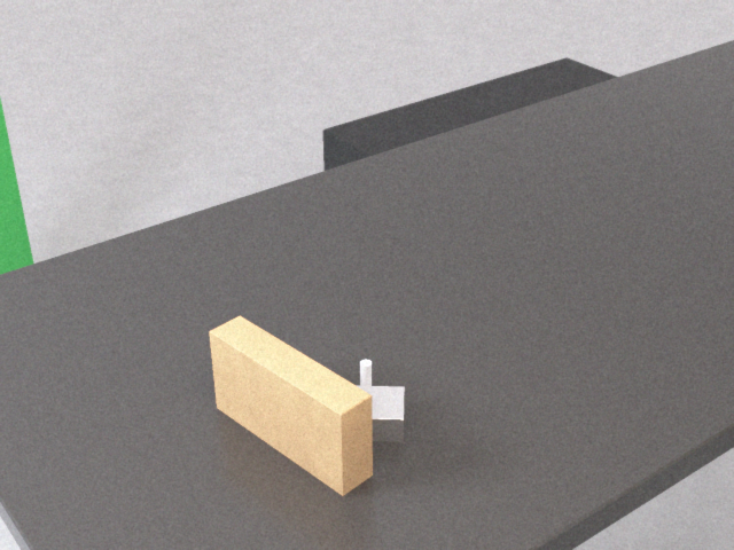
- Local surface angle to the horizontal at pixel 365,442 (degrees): 90
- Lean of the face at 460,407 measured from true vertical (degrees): 90
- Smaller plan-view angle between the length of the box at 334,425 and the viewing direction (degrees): 45
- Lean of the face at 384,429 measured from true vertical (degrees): 0
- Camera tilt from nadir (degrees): 58
